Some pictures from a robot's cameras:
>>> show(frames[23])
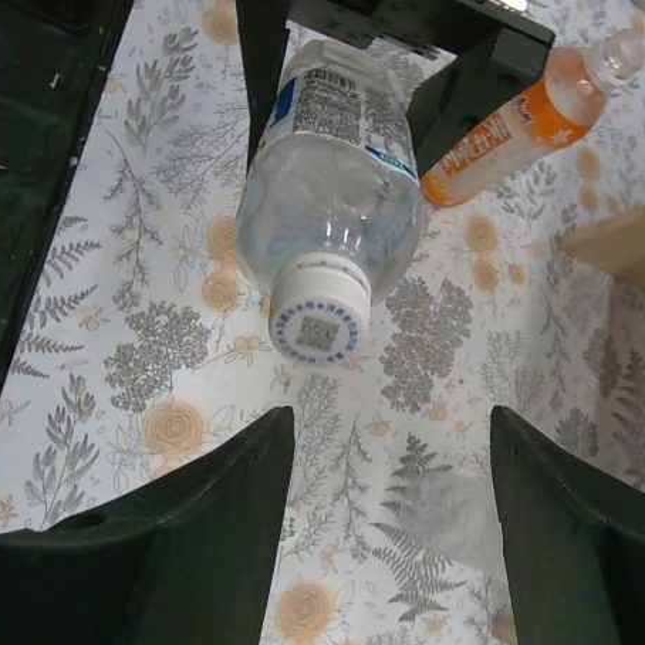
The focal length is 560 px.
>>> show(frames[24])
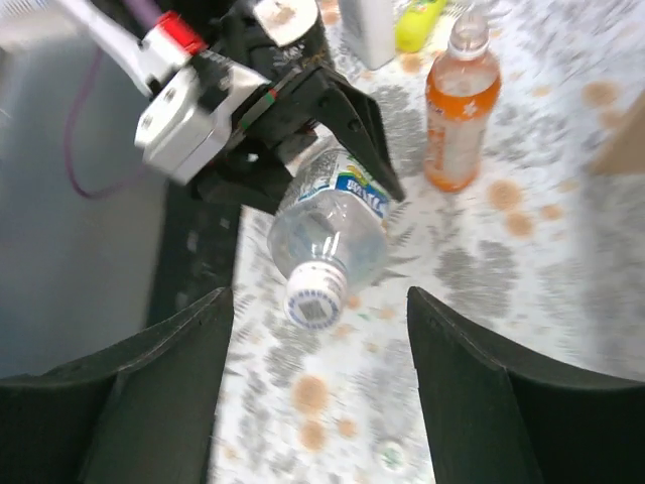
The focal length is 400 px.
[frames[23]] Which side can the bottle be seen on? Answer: Right.
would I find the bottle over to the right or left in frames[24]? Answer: Right.
